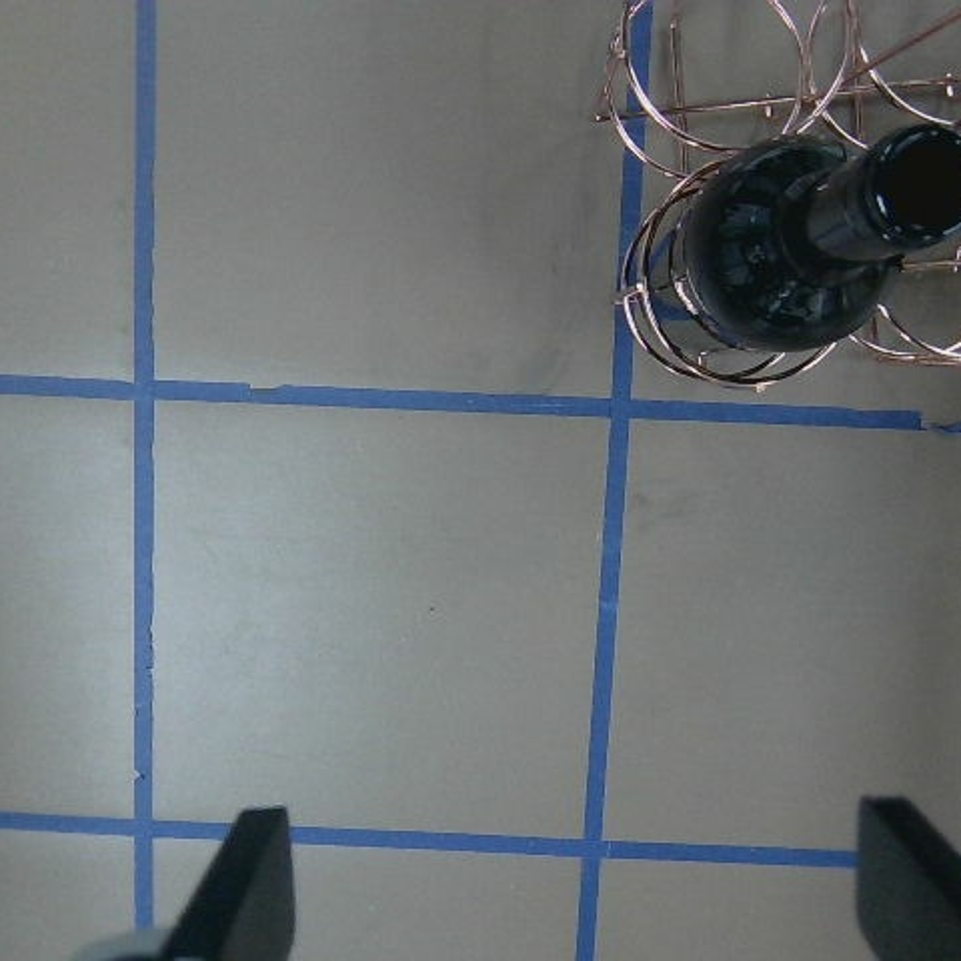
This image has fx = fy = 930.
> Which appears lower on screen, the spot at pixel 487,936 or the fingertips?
The spot at pixel 487,936.
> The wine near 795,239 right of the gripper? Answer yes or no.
yes
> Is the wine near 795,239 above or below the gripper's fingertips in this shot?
Above.
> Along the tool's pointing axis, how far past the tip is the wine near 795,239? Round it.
5 inches.
